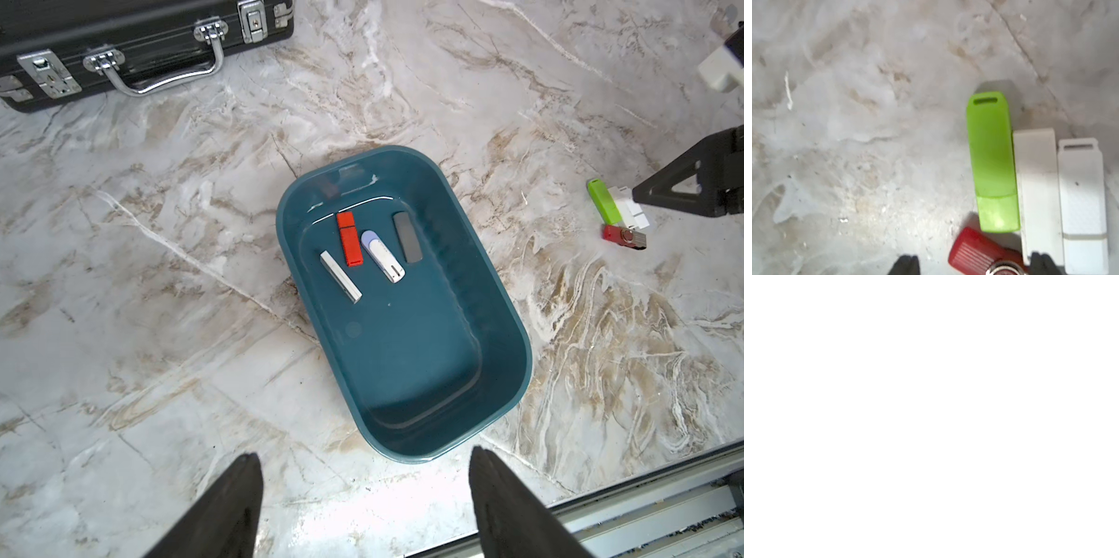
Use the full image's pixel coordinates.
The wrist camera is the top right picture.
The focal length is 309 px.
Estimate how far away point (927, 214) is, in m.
0.151
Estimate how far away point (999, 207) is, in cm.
13.5
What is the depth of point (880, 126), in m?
0.149
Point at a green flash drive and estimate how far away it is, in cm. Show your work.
Location: (992, 160)
Edges: (985, 92), (1000, 232)
Size in the image = √((1000 - 985)² + (232 - 92)²) = 141 px
Real size ≈ 5.8 cm
Distance from the camera = focal length · real size / size in the image = 309 · 5.8 / 141 = 12.7 cm
